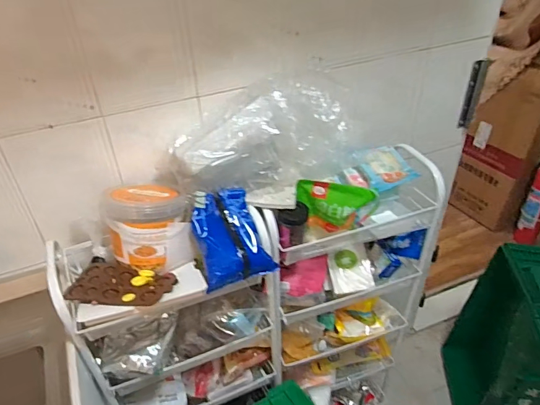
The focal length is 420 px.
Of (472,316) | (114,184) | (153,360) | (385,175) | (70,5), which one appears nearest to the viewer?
(70,5)

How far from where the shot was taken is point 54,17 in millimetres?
747

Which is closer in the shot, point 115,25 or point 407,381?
point 115,25

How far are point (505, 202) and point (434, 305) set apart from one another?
732 millimetres

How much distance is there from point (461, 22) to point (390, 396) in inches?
46.04

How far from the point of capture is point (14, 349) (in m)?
0.923

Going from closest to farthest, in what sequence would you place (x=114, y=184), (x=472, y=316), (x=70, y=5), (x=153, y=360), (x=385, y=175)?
1. (x=70, y=5)
2. (x=153, y=360)
3. (x=114, y=184)
4. (x=385, y=175)
5. (x=472, y=316)

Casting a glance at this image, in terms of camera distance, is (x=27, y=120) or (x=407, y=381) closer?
(x=27, y=120)

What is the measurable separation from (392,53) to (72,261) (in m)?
0.926

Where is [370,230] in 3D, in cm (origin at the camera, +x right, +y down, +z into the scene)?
(22.8, 6.9, 98.6)

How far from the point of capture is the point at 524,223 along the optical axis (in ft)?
7.042

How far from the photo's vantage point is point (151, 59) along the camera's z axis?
84.5 centimetres

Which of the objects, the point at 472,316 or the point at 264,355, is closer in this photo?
the point at 264,355

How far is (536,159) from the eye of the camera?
6.570 ft

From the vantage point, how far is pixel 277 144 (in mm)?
886

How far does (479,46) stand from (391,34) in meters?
0.228

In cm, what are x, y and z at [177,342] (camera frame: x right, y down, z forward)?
(-21.4, 32.6, 93.1)

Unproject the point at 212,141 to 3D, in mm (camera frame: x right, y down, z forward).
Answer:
(-113, -114, 823)

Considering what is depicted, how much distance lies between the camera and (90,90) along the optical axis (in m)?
0.821

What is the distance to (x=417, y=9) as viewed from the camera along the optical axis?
1.092 metres

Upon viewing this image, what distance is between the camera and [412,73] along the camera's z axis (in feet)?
3.765

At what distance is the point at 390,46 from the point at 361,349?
2.937ft

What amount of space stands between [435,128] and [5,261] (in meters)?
1.158
